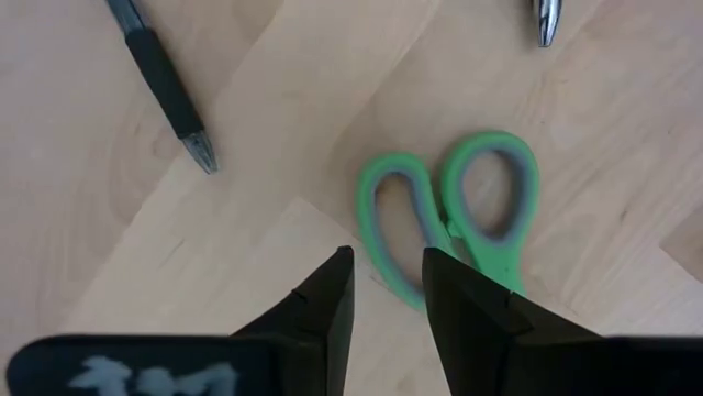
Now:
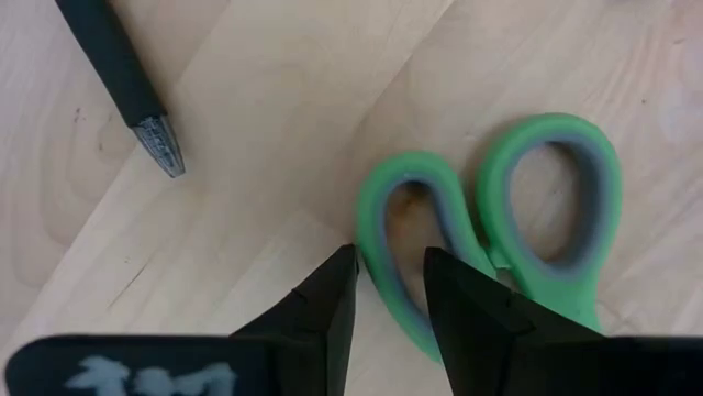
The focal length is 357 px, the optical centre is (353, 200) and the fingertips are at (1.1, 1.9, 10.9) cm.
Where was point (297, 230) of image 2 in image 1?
[300, 215]
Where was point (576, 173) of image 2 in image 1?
[509, 171]
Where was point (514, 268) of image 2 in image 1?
[464, 238]
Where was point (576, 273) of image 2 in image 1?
[505, 243]
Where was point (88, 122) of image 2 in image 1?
[146, 134]
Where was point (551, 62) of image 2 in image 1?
[480, 93]
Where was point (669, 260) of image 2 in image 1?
[564, 232]
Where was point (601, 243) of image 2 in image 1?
[523, 222]
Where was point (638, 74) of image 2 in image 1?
[538, 103]
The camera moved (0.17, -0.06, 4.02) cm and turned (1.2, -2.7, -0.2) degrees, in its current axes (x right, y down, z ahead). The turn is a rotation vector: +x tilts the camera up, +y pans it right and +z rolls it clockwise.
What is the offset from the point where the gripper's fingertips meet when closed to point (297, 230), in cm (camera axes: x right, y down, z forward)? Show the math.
Same point in image 1: (300, 215)
Lens distortion: small
With the camera's turn undone = (300, 215) rotated by (-1.2, 2.7, 0.2) degrees = (317, 222)
Parallax in x = 317 - 297 = 20 px
Pixels from centre = 317 - 353 = -36 px
Depth = (focal length · move right - pixels from centre · move ahead) / parallax = (357 · 0.17 - (-36) · 4.02) / 20 = (60.69 - (-144.72)) / 20 = 205.41 / 20 = 10.3 cm
Right of the camera = (x - centre x) · depth / focal length = (297 - 353) · 10.3 / 357 = -1.6 cm
Down from the camera = (y - centre y) · depth / focal length = (230 - 200) · 10.3 / 357 = 0.9 cm
From the fingertips = (right, down, depth) - fingertips = (-1.6, 0.9, 10.3) - (1.1, 1.9, 10.9) = (-2.7, -1.0, -0.6) cm
If I closed now, would that point be between the fingertips? maybe
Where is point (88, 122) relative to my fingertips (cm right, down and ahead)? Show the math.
Same point in image 1: (146, 134)
Lens distortion: small
With the camera's turn undone = (146, 134) rotated by (-1.2, 2.7, 0.2) degrees = (169, 143)
Parallax in x = 169 - 88 = 81 px
Pixels from centre = 169 - 353 = -184 px
Depth = (focal length · move right - pixels from centre · move ahead) / parallax = (357 · 0.17 - (-184) · 4.02) / 81 = (60.69 - (-739.68)) / 81 = 800.37 / 81 = 9.9 cm
Right of the camera = (x - centre x) · depth / focal length = (88 - 353) · 9.9 / 357 = -7.3 cm
Down from the camera = (y - centre y) · depth / focal length = (122 - 200) · 9.9 / 357 = -2.2 cm
From the fingertips = (right, down, depth) - fingertips = (-7.3, -2.2, 9.9) - (1.1, 1.9, 10.9) = (-8.4, -4.1, -1.0) cm
If I closed now, would that point be between the fingertips? no
